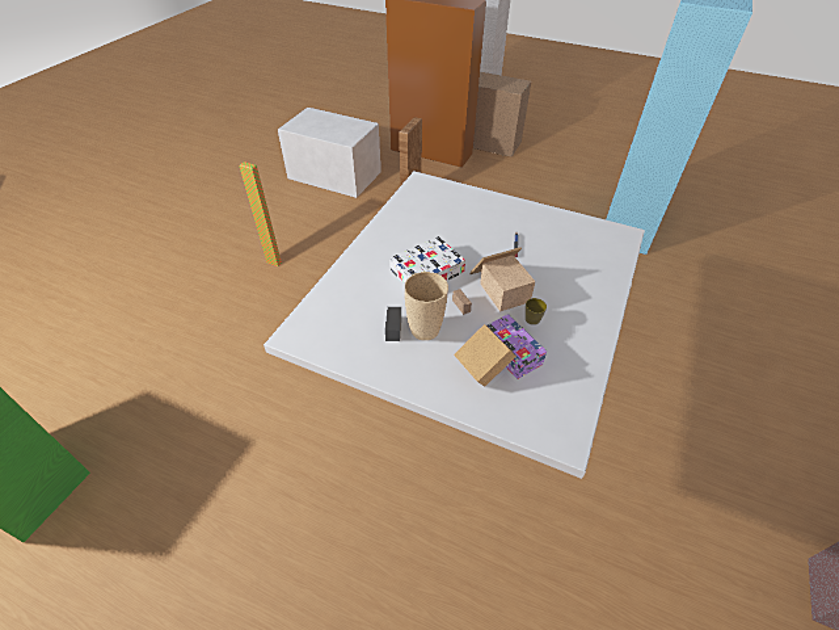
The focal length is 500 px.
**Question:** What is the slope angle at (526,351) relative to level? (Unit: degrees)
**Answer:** 0

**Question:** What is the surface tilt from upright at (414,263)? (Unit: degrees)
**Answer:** 90

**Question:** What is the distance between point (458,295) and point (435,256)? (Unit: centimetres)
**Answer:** 13.7

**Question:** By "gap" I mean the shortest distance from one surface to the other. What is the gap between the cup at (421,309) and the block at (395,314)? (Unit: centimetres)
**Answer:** 1.6

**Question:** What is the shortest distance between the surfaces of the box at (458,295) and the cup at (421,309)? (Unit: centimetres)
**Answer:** 6.2

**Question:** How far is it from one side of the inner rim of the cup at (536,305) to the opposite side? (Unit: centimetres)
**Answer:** 4.5

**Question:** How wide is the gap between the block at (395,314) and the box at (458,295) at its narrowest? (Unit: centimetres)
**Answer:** 13.3

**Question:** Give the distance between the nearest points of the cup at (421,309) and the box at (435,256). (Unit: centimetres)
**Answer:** 7.0

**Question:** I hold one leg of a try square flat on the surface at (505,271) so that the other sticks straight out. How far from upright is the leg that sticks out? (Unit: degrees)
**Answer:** 0

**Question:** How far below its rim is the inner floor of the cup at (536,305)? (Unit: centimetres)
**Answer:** 4.3

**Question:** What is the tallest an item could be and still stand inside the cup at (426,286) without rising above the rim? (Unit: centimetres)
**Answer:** 12.9

